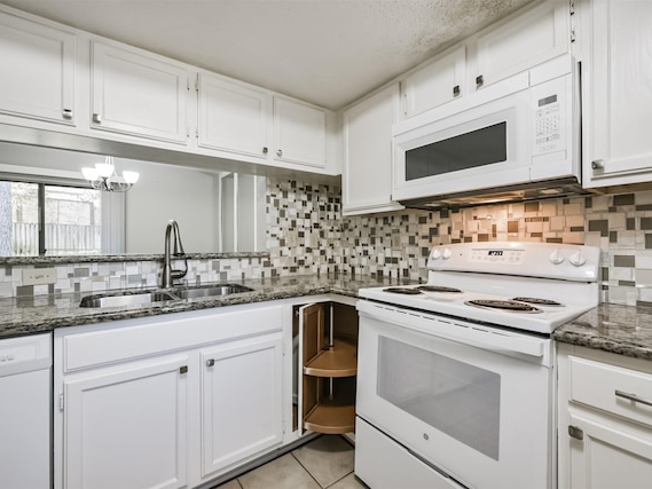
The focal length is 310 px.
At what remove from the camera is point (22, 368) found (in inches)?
39.5

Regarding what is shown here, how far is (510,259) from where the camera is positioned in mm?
1484

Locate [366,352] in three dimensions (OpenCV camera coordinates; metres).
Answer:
(0.19, 0.52, 1.51)

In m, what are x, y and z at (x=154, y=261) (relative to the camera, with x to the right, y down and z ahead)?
(-1.02, 0.10, 1.82)

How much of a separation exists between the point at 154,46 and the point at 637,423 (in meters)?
2.29

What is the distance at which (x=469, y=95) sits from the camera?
1397mm

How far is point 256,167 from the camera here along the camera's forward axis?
80.3 inches

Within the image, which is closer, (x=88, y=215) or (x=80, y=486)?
(x=80, y=486)

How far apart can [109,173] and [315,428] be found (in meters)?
1.84

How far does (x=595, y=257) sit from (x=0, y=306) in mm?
2405

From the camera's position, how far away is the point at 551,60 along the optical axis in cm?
123

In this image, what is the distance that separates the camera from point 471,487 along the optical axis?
3.54 ft

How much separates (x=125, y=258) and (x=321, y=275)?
134 cm

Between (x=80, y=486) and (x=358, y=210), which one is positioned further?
(x=358, y=210)

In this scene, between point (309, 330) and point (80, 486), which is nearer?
point (80, 486)

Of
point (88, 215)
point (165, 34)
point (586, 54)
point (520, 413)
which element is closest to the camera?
point (520, 413)

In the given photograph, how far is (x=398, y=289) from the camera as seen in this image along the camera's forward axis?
61.2 inches

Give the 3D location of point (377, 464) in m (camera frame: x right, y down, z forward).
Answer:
(0.23, 0.99, 1.43)

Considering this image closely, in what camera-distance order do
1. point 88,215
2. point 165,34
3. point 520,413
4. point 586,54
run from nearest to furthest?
1. point 520,413
2. point 586,54
3. point 165,34
4. point 88,215

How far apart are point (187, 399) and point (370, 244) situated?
1.56 m

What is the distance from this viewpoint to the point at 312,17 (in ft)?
4.46

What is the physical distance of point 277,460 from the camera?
1.68 metres

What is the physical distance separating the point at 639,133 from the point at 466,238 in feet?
2.76
